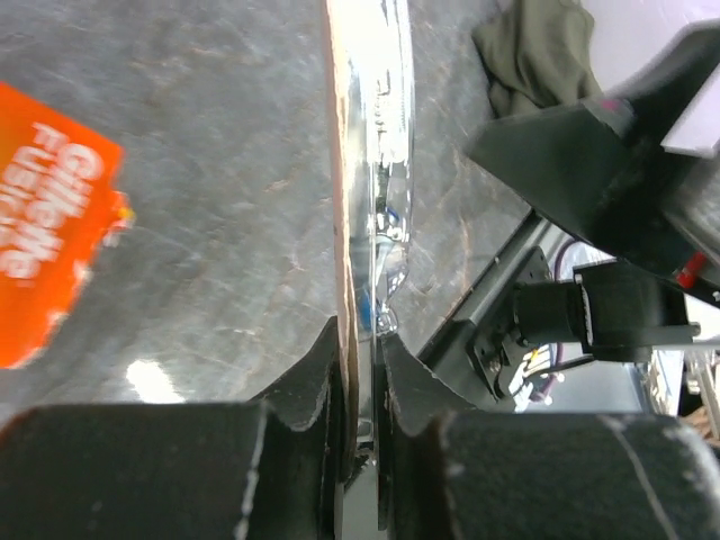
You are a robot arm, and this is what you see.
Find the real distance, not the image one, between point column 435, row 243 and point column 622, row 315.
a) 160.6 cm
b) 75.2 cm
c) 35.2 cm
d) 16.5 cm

d

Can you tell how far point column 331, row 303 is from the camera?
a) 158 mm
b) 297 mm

b

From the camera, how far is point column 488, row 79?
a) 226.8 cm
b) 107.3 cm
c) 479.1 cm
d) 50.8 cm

d

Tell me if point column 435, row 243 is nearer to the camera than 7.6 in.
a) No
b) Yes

a

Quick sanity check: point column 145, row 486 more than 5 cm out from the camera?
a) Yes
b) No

b

